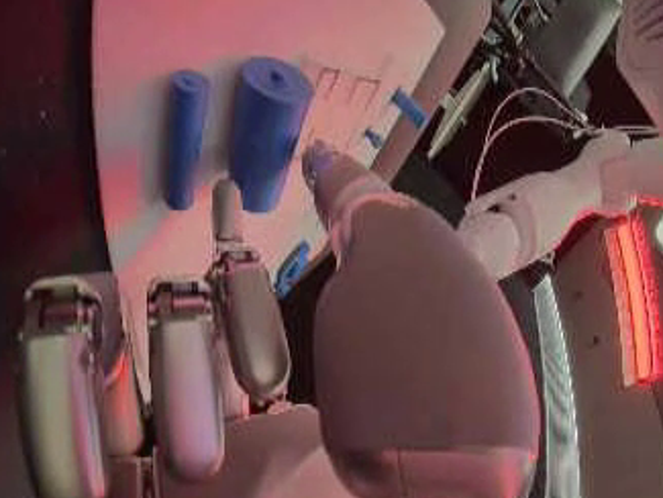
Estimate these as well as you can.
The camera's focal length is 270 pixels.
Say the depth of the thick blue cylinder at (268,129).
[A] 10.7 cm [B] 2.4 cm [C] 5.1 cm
[A]
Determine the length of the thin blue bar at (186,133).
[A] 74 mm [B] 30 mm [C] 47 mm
[C]
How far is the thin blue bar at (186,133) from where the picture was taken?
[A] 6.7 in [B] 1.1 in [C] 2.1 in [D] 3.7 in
[D]
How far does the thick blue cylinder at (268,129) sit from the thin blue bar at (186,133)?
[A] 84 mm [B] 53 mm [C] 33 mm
[C]
